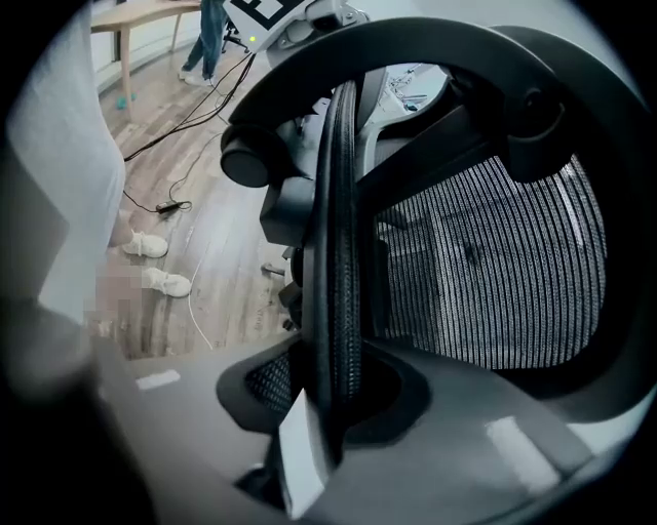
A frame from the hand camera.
Which is nearest the camera out of the spot at (253, 221) and the spot at (254, 332)? Return JSON.
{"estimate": "spot at (254, 332)"}

Along the viewing direction, how far away is the spot at (221, 342) in centimeters? Return JSON.
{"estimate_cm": 70.2}

Tell me the distance between the camera and the spot at (195, 197). Answer in centimeters. Return JSON.
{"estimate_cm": 73.7}

